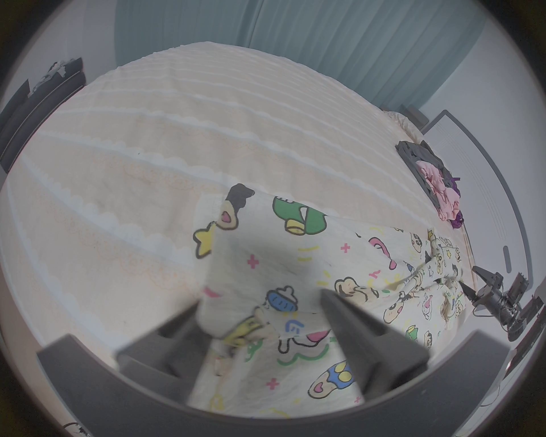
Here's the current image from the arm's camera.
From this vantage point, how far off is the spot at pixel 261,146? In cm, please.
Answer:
Estimated at 17.0 centimetres.
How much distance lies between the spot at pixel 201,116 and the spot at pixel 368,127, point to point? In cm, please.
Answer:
They're about 50.3 centimetres apart.
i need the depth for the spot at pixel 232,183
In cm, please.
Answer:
It's about 13.5 centimetres away.
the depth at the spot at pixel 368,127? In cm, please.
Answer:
Close to 38.8 centimetres.
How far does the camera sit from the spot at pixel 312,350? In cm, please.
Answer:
I'd estimate 8.5 centimetres.
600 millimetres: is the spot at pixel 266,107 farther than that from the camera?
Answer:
No.
